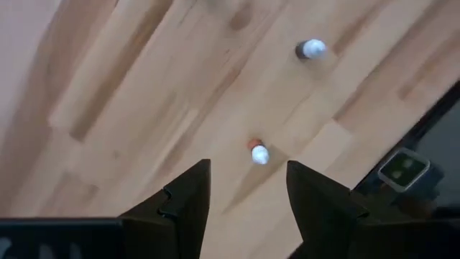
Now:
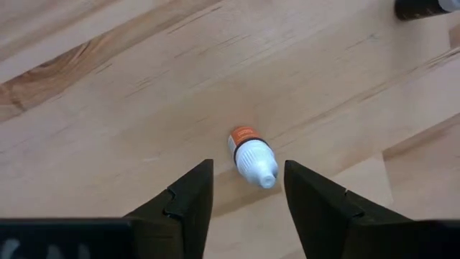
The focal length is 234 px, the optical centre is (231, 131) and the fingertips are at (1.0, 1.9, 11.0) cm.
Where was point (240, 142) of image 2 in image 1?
[252, 146]
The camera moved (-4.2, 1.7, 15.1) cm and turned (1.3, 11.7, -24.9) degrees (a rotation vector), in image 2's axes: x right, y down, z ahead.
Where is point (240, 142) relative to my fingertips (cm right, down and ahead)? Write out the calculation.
Match in image 1: (252, 146)
Lens distortion: small
With the camera's turn undone = (252, 146) rotated by (-1.3, -11.7, 24.9) degrees = (196, 148)
Shift in x = 196 - 240 = -44 px
Pixels from centre = 196 - 231 = -35 px
Depth = (focal length * move right - pixels from centre * move ahead) / shift = (234 * (-4.2) - (-35) * 15.1) / (-44) = (-982.8 - (-528.5)) / (-44) = -454.3 / (-44) = 10.3 cm
Right of the camera = (x - centre x) * depth / focal length = (240 - 231) * 10.3 / 234 = 0.4 cm
Down from the camera = (y - centre y) * depth / focal length = (142 - 131) * 10.3 / 234 = 0.5 cm
From the fingertips = (right, down, depth) - fingertips = (0.4, 0.5, 10.3) - (1.0, 1.9, 11.0) = (-0.6, -1.4, -0.7) cm
Is that point where the fingertips would close? maybe
